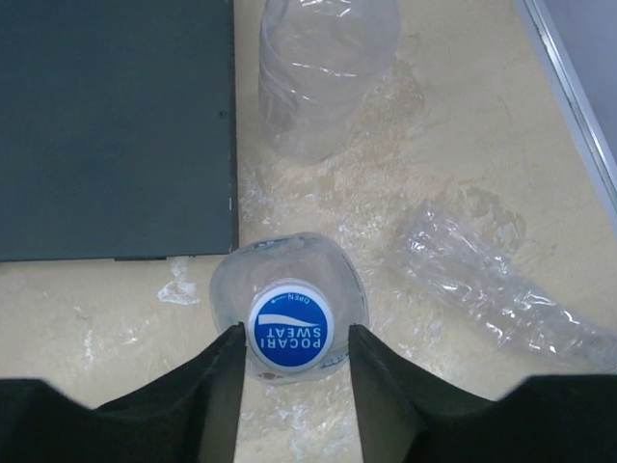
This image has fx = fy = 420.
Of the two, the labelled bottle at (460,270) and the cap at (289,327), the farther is the labelled bottle.
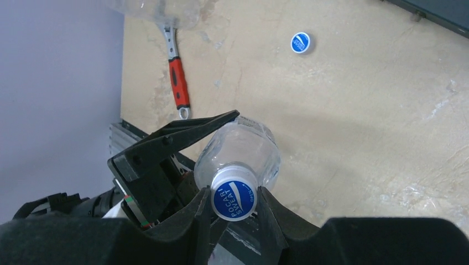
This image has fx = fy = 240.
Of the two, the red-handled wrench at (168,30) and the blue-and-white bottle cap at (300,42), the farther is the red-handled wrench.
